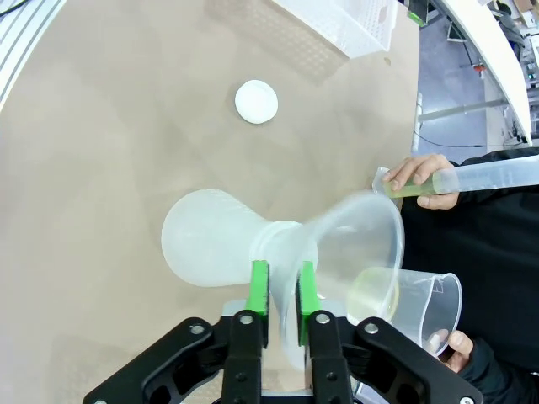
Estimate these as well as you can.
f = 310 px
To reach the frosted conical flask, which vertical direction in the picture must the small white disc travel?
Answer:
down
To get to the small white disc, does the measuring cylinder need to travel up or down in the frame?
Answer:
up
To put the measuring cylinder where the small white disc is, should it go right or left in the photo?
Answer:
left
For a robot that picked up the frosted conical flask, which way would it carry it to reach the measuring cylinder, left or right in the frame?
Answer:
right
